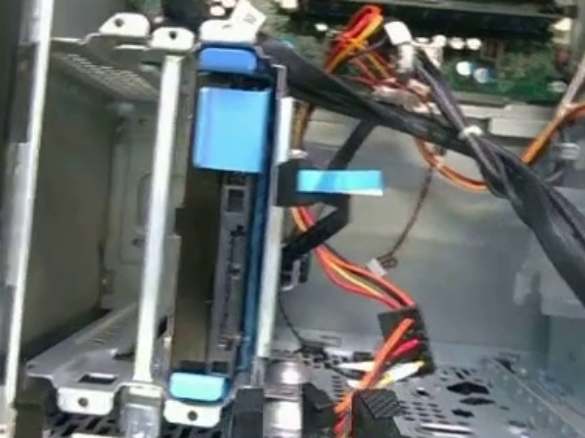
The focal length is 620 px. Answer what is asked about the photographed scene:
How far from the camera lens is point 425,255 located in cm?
35.8

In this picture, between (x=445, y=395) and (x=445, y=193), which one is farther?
(x=445, y=193)

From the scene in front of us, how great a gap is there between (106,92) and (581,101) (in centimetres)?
24.9

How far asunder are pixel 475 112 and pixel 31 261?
9.54 inches

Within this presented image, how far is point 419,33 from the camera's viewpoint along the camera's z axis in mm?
329

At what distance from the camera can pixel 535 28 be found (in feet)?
1.053

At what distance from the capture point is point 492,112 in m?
0.346

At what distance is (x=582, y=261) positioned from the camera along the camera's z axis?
23.2 centimetres

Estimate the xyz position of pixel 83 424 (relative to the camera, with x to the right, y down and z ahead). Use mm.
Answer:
(-66, 65, 197)

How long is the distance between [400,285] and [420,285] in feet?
0.038

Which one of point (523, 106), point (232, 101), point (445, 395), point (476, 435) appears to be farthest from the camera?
point (523, 106)

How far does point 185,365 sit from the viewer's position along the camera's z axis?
0.204 meters

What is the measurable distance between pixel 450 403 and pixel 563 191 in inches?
4.43

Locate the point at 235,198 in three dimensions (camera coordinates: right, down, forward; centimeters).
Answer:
(-1.9, -0.7, 20.5)

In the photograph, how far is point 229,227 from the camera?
0.204m

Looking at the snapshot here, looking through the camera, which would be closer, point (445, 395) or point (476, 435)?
point (476, 435)

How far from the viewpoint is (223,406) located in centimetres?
20.2

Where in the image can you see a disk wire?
(386, 359)
